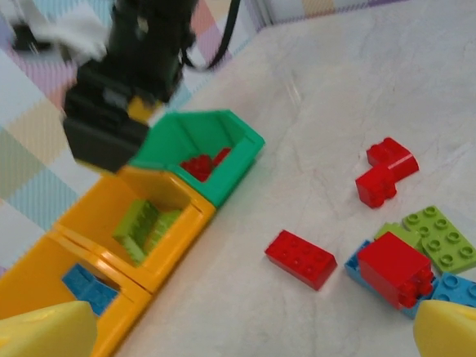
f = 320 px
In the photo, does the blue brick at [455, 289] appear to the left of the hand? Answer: no
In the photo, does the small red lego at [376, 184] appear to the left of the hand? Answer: no
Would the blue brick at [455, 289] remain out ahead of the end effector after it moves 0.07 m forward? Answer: yes
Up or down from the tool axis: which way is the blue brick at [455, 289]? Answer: down
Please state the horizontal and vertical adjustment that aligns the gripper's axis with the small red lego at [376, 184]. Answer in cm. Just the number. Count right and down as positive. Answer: [12.0, 5.1]
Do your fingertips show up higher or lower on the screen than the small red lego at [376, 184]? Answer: lower
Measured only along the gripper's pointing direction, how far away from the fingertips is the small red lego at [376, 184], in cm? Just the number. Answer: 21.3
